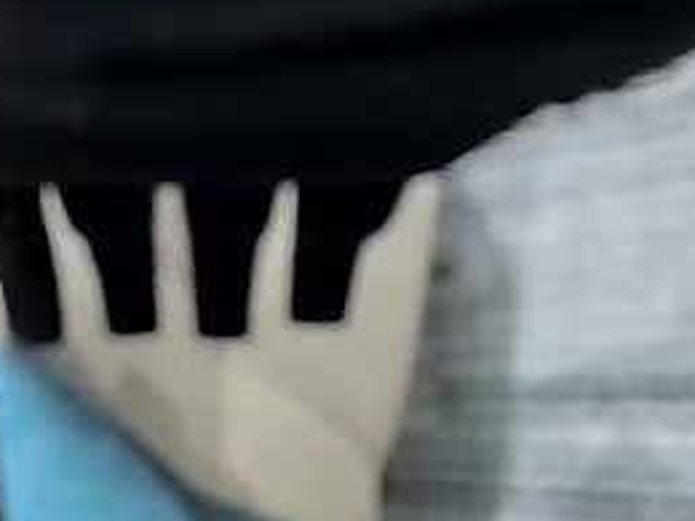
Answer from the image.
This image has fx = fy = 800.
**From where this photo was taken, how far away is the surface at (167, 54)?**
Roughly 6.2cm

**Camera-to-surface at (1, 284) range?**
Roughly 11.7cm

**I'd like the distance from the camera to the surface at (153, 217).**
Roughly 13.3cm

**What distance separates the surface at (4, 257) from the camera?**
Roughly 11.1cm

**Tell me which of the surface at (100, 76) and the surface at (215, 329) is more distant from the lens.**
The surface at (215, 329)

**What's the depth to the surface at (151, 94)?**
Roughly 6.5cm

